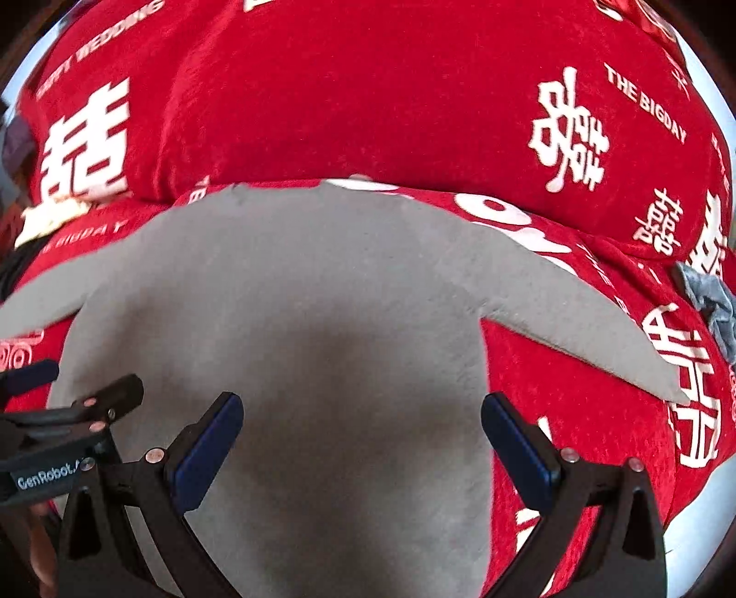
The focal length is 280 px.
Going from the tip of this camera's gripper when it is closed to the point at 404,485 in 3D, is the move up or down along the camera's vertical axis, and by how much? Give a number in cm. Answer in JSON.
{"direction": "down", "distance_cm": 6.5}

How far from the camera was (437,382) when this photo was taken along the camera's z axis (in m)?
0.183

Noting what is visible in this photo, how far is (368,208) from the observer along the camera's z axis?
31.7cm

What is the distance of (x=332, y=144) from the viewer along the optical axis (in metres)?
0.327

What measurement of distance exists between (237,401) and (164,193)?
0.491 metres

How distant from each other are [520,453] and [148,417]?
22.9 centimetres

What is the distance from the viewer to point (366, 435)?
0.536ft

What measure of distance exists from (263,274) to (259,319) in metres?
0.051

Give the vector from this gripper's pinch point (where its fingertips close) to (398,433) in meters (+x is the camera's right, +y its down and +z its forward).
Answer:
(0.022, 0.038, 0.035)

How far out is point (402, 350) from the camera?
199 mm

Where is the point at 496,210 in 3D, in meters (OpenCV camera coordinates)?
(0.197, -0.150, 0.359)

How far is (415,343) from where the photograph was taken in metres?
0.202

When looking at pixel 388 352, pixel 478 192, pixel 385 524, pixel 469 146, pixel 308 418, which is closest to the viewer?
pixel 385 524

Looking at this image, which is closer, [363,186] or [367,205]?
[367,205]

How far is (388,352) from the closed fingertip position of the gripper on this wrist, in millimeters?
72

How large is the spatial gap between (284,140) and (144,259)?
0.773ft

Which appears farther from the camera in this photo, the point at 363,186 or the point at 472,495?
the point at 363,186

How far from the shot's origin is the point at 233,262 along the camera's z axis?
253mm

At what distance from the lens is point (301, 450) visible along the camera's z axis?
6.15 inches

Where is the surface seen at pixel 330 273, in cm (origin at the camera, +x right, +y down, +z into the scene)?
(-2.7, -3.5, 24.6)

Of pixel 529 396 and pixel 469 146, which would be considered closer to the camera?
pixel 529 396

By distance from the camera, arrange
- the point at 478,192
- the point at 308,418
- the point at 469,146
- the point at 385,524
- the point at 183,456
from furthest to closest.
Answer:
the point at 478,192 → the point at 469,146 → the point at 308,418 → the point at 385,524 → the point at 183,456

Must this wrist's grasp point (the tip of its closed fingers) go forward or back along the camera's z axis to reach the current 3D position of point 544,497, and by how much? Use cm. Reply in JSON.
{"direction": "back", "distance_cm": 7.5}

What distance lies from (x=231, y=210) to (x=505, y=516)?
41.6 centimetres

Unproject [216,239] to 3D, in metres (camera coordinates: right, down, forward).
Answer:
(-0.159, -0.081, 0.277)

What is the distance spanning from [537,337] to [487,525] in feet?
0.520

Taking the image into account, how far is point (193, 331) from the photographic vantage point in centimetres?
20.3
